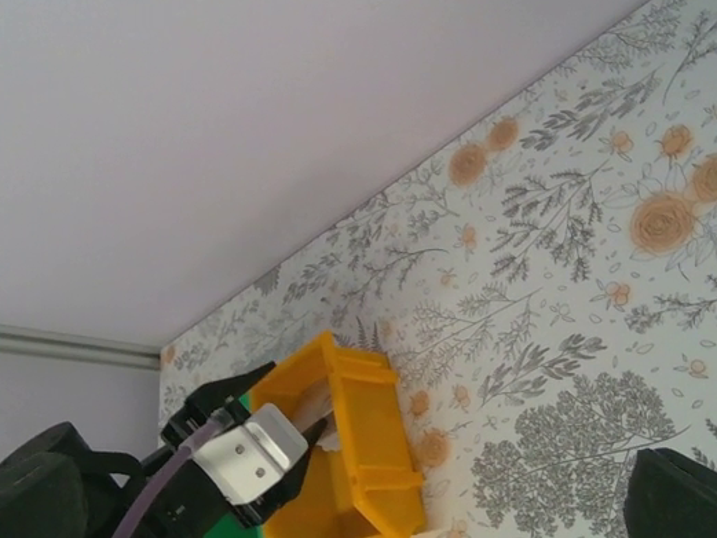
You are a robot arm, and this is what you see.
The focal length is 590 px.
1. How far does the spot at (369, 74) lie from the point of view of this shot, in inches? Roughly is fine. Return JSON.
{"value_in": 18}
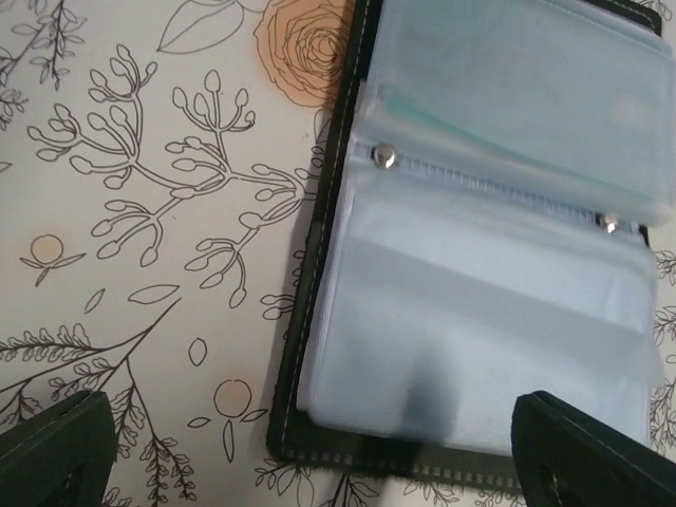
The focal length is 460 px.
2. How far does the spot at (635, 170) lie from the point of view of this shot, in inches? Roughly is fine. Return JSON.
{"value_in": 6}
